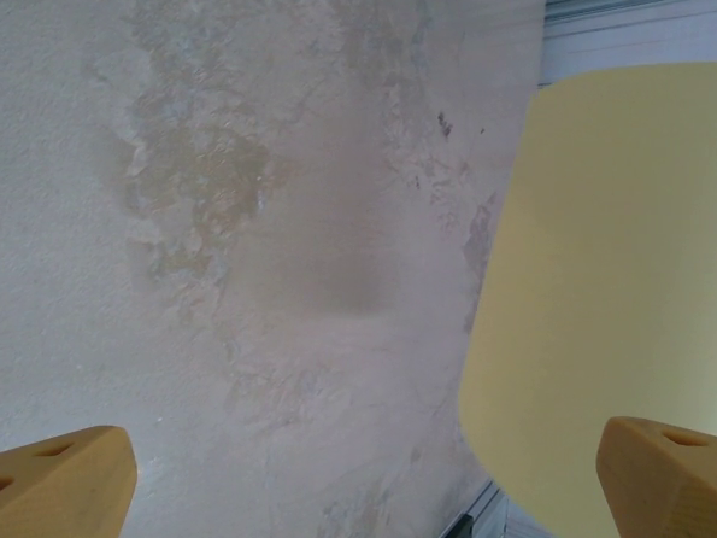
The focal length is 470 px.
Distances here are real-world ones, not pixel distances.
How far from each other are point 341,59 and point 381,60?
0.049m

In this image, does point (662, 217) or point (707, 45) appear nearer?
point (662, 217)

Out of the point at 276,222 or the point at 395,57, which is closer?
the point at 276,222

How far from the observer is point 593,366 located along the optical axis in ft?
0.625

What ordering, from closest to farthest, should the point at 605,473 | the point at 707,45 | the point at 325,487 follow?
the point at 605,473, the point at 325,487, the point at 707,45

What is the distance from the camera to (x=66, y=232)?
0.550ft

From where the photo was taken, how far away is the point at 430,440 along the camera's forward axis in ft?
1.559

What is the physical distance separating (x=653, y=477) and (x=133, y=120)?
0.198 meters

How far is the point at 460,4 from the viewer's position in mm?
433

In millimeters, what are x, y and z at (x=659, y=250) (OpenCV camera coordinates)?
(114, -7, 176)

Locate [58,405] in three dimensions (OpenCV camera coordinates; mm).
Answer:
(-111, 50, 171)

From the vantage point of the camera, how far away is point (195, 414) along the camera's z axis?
0.225 metres

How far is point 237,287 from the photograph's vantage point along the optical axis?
23.9 centimetres

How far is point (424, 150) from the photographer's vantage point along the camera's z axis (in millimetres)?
401

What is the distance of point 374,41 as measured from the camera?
0.320m

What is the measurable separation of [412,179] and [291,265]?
0.159 meters

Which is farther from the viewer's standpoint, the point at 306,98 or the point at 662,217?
the point at 306,98

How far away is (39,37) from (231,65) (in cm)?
8.4

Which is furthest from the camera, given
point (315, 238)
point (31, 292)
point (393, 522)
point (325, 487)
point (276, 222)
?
point (393, 522)

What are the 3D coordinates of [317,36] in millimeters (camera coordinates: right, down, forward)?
(-24, -135, 272)

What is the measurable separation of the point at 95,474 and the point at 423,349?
14.75 inches

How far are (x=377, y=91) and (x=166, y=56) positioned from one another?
17.0 cm

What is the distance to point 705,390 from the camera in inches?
6.86
